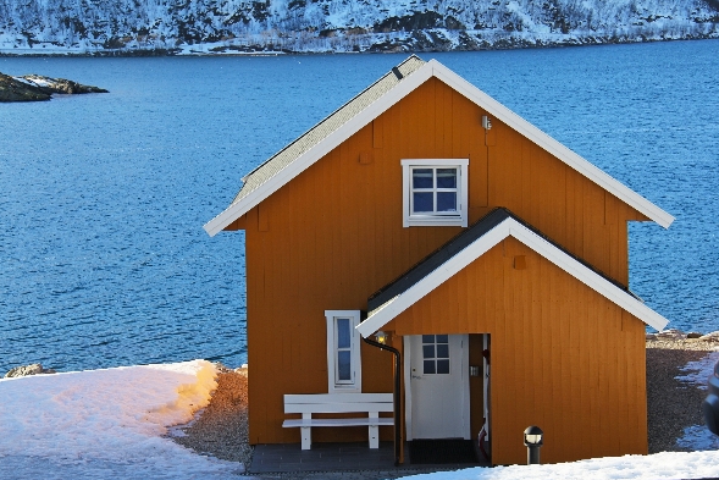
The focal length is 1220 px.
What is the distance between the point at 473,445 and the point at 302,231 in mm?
4196

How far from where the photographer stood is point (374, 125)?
61.4 ft

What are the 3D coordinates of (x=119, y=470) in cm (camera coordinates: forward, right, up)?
(1758, -345, -331)

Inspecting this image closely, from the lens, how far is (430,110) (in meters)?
18.7

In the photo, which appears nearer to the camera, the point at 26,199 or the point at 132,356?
the point at 132,356

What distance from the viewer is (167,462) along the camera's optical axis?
18.0m

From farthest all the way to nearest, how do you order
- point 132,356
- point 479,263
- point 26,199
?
point 26,199 → point 132,356 → point 479,263

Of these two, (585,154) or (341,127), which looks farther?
(585,154)

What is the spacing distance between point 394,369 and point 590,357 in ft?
9.21

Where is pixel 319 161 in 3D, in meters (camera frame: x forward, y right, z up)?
(18.81, -0.62, 1.20)

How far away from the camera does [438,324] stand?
1717 cm

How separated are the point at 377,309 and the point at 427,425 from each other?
96.0 inches

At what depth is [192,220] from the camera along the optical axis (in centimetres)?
5228

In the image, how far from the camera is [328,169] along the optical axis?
61.8ft

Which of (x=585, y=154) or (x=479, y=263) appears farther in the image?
(x=585, y=154)

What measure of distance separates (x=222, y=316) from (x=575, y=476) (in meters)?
25.4

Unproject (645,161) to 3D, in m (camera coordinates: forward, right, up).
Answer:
(67.05, 15.65, 4.28)

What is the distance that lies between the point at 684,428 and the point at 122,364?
17.0 m

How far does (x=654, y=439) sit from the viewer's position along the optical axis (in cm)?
1861

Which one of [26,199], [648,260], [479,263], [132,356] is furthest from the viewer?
[26,199]

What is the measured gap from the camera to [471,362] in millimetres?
18844

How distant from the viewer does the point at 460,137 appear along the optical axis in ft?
61.6

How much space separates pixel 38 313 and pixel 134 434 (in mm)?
18742
